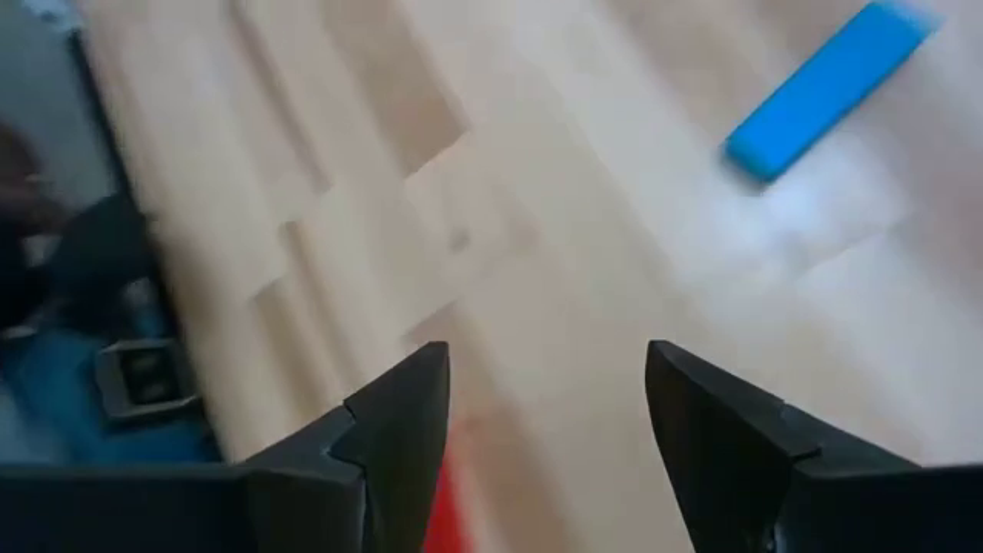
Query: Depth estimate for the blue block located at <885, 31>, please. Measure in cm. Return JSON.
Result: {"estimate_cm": 18.6}
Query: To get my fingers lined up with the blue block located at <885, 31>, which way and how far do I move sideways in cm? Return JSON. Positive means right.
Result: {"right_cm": 13.5}
